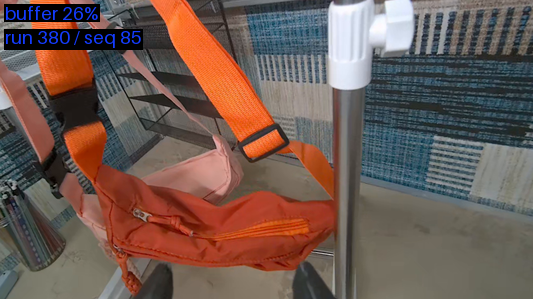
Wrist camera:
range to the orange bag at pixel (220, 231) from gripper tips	24.3 centimeters
